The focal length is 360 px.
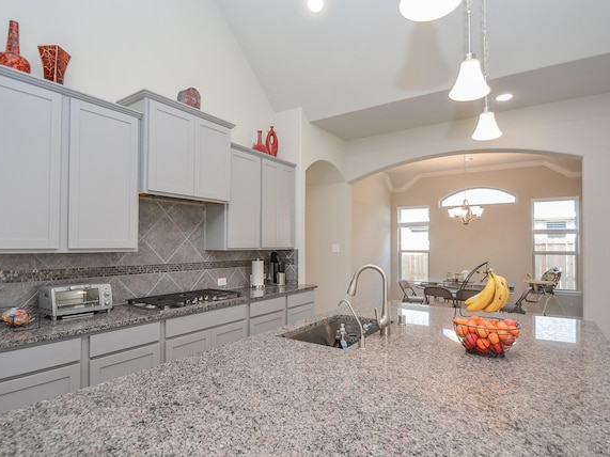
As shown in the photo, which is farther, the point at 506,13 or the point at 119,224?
the point at 506,13

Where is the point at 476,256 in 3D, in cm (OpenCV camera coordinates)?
(349, 58, 749)

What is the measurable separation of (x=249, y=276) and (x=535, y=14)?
11.6ft

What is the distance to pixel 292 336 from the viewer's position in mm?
1890

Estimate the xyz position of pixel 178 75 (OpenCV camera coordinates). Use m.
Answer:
(-1.21, -1.47, 3.44)

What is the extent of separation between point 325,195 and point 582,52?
3.23 m

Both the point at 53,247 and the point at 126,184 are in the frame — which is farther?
the point at 126,184

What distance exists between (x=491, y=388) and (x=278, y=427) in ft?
2.36

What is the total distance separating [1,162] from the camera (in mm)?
1929

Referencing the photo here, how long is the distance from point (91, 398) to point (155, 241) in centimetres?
221

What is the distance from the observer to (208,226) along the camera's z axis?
3.58m

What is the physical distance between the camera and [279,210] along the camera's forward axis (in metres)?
4.11

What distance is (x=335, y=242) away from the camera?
5224 mm

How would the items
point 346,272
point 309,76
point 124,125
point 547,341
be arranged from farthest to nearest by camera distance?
point 346,272
point 309,76
point 124,125
point 547,341

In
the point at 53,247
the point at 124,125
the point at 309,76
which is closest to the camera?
the point at 53,247

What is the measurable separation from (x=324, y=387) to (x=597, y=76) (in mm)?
3863

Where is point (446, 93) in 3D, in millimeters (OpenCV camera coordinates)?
(1411, -1357, 3682)

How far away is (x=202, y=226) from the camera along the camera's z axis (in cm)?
357

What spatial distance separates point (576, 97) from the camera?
3.79 meters

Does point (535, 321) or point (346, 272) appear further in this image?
point (346, 272)

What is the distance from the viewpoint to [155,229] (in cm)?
312

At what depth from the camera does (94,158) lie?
2361 millimetres

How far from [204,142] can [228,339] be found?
1.68 metres
